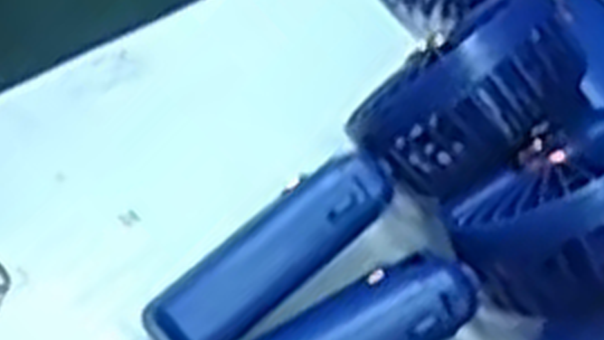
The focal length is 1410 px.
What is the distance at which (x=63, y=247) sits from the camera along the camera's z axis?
1.744 ft

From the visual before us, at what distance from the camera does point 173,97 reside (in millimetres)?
589

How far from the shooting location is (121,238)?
53.3 centimetres

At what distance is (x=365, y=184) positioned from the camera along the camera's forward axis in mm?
476

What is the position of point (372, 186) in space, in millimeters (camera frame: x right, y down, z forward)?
(24, 6, 477)

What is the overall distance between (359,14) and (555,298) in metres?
0.192

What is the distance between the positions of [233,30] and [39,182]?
0.111m

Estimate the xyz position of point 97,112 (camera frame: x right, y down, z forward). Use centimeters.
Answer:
(-8.2, -2.3, 57.6)

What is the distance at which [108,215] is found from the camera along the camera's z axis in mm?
541

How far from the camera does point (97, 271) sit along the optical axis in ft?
1.718

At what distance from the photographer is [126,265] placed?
526 mm

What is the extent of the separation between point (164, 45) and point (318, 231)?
0.542 ft

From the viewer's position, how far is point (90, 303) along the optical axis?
1.692ft

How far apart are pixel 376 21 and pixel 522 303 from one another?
0.183 metres

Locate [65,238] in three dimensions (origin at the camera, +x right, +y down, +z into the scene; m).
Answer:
(-0.088, 0.026, 0.534)

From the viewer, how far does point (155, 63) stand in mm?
599
